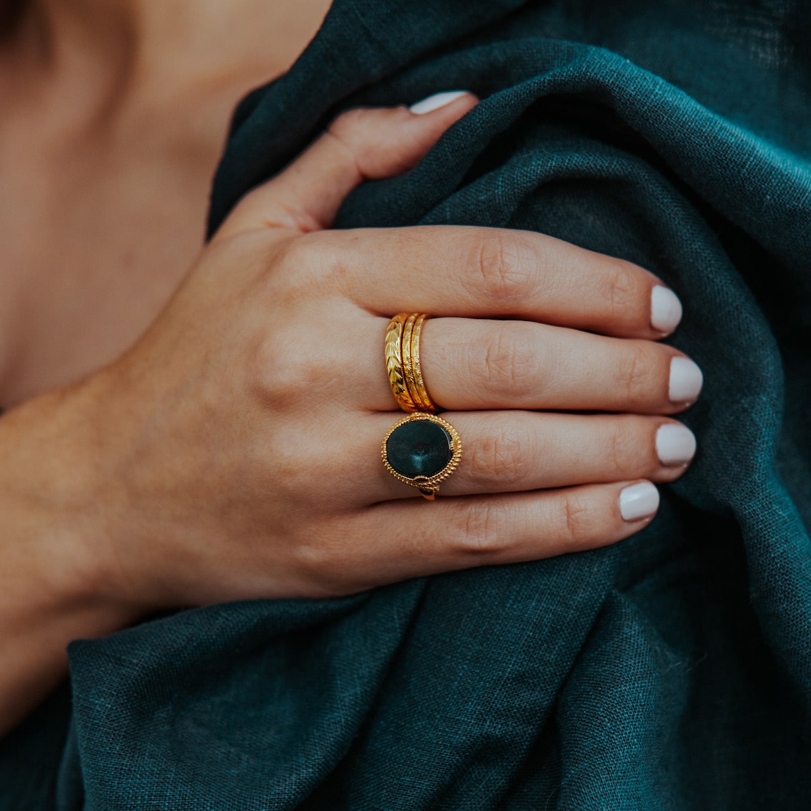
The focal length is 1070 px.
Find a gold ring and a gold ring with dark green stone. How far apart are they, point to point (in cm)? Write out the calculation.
Gold ring: pixel (406, 362), depth ≈ 23.7 cm
Gold ring with dark green stone: pixel (422, 451), depth ≈ 23.2 cm
Gap in the image plane ≈ 2.0 cm
Depth gap = 23.7 − 23.2 = 0.5 cm
Straight-line distance = √(gap in the image plane² + depth gap²) = √(2.0² + 0.5²) = 2.1 cm
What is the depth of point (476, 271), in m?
0.239
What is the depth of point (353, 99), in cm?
28.6
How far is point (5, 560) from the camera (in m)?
0.298
